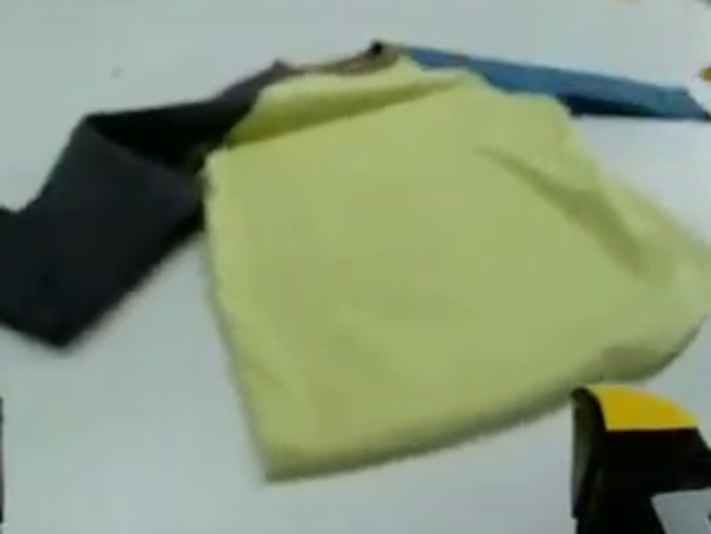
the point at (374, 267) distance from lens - 28.4 centimeters
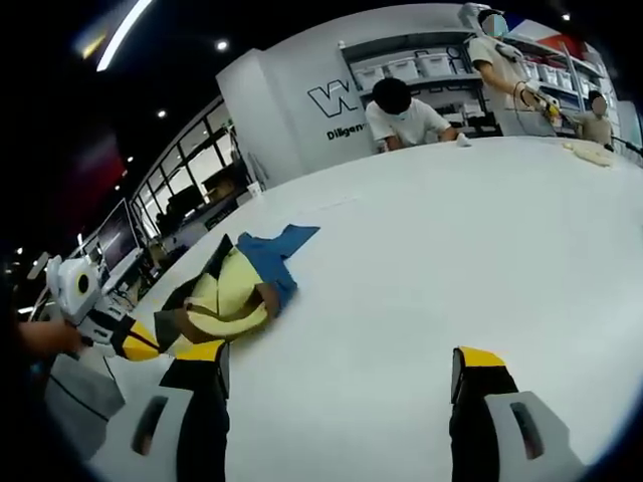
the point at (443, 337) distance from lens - 14.7 centimeters
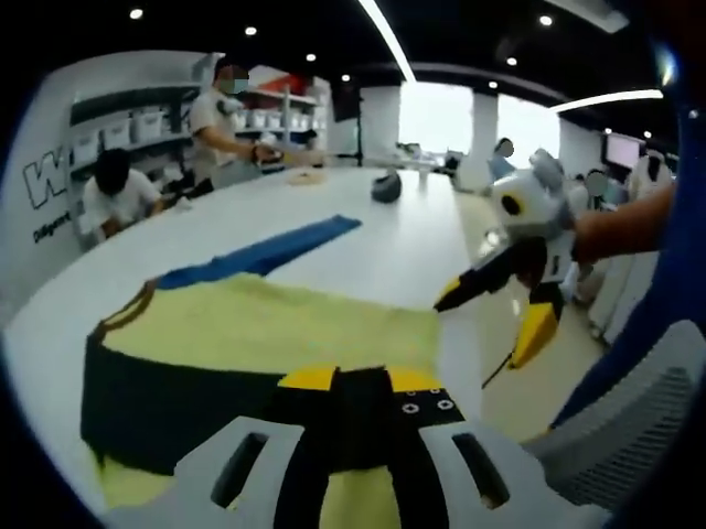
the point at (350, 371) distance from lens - 19.4 centimeters
